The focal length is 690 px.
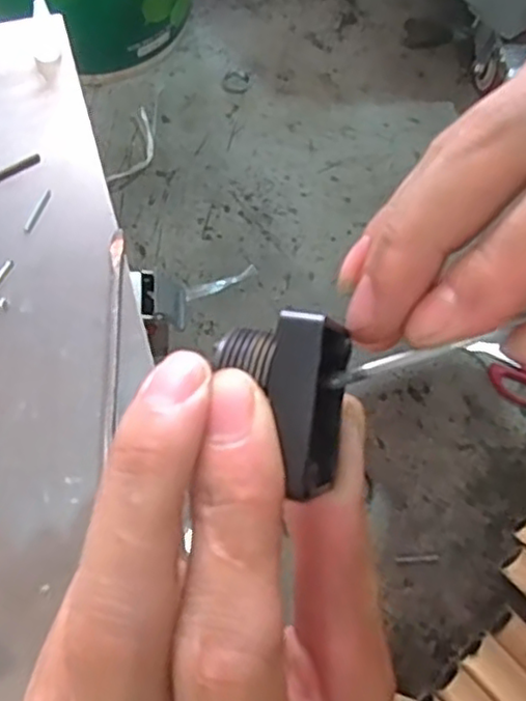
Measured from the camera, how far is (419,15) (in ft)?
2.819

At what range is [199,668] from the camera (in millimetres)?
118

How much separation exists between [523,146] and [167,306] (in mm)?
484

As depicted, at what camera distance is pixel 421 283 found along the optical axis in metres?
0.149

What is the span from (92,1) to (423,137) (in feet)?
1.333

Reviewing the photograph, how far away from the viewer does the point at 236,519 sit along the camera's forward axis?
125 mm

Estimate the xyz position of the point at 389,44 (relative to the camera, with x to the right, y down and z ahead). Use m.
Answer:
(0.163, -0.392, 0.848)

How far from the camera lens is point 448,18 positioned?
85.7 centimetres

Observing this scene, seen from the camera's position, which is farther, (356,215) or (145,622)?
(356,215)

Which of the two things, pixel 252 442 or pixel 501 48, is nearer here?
pixel 252 442

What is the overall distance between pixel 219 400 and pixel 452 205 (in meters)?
0.063

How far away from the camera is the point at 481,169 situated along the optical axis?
0.464 ft

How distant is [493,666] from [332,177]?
0.468m

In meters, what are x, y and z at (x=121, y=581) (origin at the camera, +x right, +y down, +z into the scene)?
(-0.023, 0.037, 0.117)

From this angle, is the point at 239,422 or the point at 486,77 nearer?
the point at 239,422

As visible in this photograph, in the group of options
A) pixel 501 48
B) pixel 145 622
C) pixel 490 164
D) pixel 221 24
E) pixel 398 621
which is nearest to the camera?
pixel 145 622

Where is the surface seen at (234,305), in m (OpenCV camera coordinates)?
(-0.029, -0.048, 0.697)

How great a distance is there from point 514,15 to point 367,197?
0.240 meters

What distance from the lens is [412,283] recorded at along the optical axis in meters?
0.149

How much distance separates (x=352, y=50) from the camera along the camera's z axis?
83.2cm

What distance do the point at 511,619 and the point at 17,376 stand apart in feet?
1.626

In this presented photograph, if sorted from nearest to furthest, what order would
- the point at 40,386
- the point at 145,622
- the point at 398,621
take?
1. the point at 145,622
2. the point at 40,386
3. the point at 398,621

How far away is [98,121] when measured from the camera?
29.25 inches
